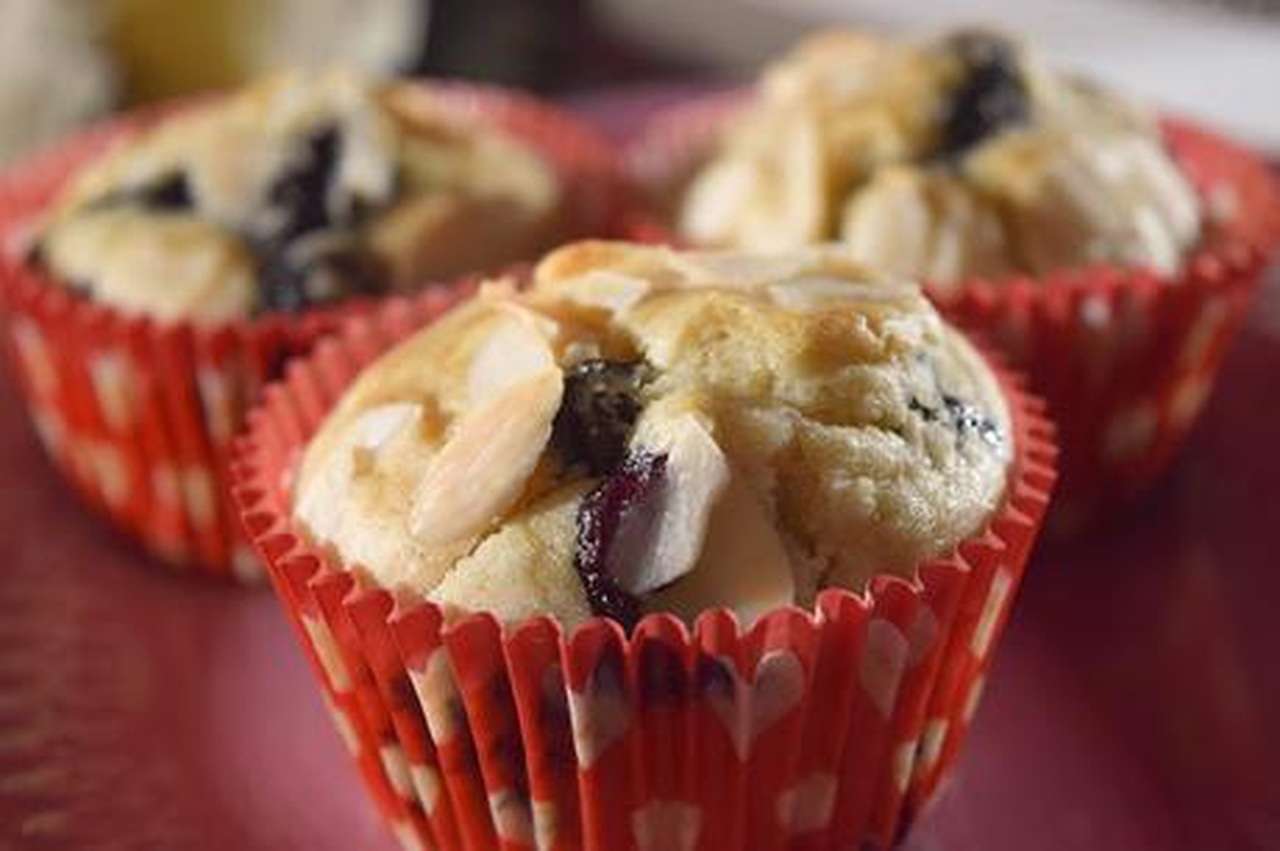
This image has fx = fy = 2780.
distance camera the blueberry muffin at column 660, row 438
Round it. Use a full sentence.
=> Looking through the camera, the blueberry muffin at column 660, row 438 is about 24 cm away.
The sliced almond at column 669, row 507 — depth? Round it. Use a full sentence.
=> The depth of the sliced almond at column 669, row 507 is 24 cm.
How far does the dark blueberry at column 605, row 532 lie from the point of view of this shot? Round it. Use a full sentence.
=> The estimated depth of the dark blueberry at column 605, row 532 from the camera is 24 cm.
